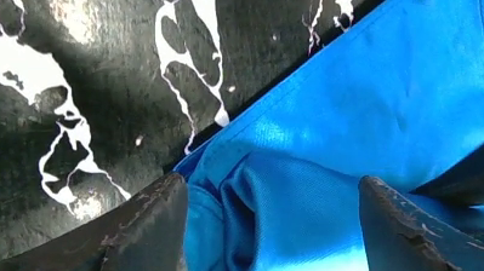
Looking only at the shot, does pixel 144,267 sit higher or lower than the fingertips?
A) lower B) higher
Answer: A)
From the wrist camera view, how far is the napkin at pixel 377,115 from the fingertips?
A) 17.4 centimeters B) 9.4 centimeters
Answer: B)
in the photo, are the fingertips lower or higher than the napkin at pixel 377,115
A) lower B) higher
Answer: A)
